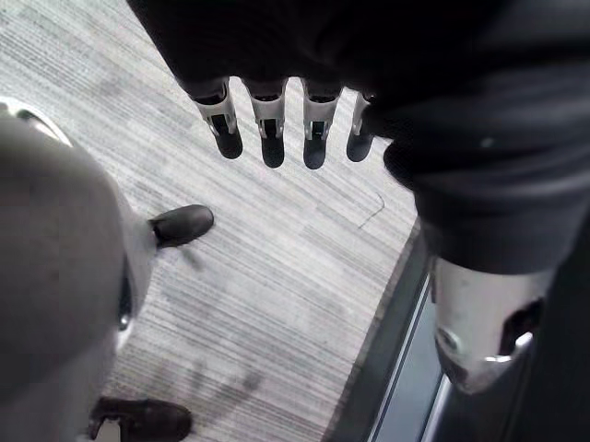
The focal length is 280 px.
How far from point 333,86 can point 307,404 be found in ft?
2.144

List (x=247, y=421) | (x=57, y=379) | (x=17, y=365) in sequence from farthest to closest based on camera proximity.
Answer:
1. (x=247, y=421)
2. (x=57, y=379)
3. (x=17, y=365)

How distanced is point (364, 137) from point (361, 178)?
0.535 m

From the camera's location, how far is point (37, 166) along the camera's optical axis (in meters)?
0.140

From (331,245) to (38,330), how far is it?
555mm

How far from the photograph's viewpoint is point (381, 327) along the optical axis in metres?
0.654

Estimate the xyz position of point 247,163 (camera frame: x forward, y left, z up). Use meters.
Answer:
(0.601, 0.120, 0.139)

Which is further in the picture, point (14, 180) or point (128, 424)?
point (128, 424)

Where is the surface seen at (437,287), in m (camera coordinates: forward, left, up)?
(0.089, -0.042, -0.019)

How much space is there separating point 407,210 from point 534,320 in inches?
26.27

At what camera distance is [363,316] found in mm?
657

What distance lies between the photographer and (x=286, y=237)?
614mm

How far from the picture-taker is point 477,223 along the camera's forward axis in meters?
0.067

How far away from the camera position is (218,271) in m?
0.567

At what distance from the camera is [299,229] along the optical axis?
62.3cm

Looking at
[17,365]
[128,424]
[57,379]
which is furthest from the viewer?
[128,424]

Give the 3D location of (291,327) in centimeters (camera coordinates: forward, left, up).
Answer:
(60.2, 2.6, -21.1)

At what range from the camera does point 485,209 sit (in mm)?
64

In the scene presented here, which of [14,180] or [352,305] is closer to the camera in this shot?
[14,180]

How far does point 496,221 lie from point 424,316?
57.0 centimetres

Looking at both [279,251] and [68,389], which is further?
[279,251]

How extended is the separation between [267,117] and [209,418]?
0.600 meters

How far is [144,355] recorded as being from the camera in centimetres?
51.8
